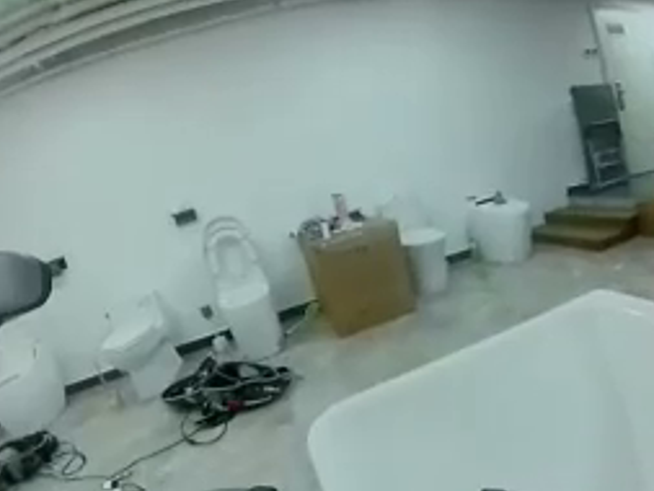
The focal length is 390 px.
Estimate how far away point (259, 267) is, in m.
2.73
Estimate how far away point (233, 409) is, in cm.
185.0
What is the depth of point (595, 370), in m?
0.77
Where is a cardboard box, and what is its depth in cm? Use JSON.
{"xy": [358, 270], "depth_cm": 242.4}
